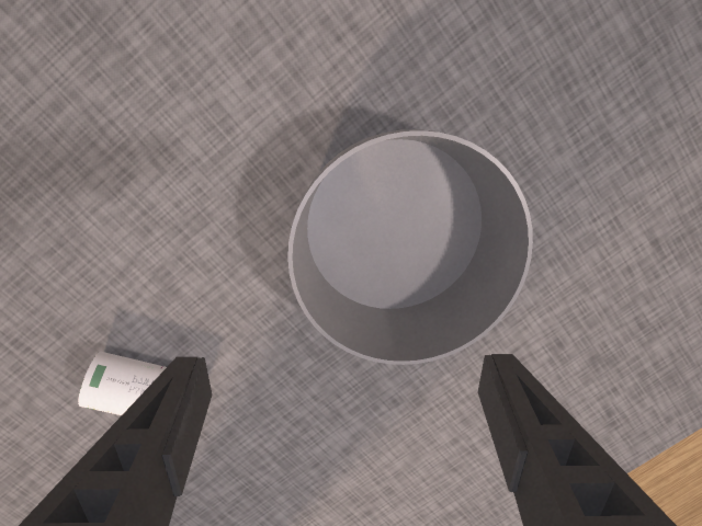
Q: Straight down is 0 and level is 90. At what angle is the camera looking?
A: roughly 21 deg
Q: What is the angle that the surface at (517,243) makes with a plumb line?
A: roughly 5 deg
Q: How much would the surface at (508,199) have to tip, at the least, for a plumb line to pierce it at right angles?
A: roughly 84 deg
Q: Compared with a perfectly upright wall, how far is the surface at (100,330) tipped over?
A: roughly 90 deg
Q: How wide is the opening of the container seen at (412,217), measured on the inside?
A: roughly 12 cm
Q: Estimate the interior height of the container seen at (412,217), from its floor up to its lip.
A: roughly 5 cm
